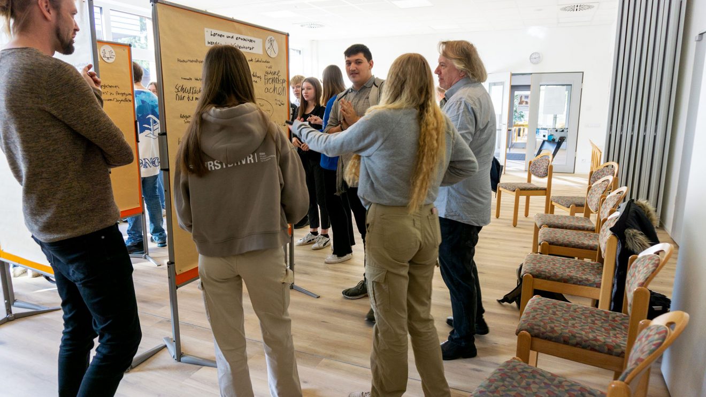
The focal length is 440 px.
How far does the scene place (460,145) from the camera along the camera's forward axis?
176 centimetres

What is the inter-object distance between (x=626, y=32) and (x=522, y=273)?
4.77 meters

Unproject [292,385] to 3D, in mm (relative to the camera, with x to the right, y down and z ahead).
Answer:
(-243, 755, 1771)

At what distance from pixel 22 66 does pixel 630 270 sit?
2209 mm

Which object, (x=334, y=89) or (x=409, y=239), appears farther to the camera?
(x=334, y=89)

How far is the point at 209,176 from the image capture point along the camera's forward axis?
1.54 meters

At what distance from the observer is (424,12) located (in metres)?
8.36

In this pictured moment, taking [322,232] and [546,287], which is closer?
[546,287]

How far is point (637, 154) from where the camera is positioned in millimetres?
5441

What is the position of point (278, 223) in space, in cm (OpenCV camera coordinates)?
(-28, 9, 165)

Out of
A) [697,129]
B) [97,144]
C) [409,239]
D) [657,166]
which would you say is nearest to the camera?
[97,144]

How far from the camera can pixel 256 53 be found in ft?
8.66

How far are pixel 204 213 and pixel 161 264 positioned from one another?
2627 mm

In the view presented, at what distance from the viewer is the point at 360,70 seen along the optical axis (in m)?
2.63

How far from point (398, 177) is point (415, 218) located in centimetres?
17

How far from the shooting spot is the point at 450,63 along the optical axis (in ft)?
7.11

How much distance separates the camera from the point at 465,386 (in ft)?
6.86

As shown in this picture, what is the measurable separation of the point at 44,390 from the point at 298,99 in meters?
3.60

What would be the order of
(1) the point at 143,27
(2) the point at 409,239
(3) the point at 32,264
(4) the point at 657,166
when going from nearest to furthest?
(2) the point at 409,239 → (3) the point at 32,264 → (4) the point at 657,166 → (1) the point at 143,27

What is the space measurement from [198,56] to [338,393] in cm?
178

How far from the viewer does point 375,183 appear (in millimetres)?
1654

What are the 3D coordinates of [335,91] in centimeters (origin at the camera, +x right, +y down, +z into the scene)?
(-14, -83, 338)

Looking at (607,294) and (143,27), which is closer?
(607,294)
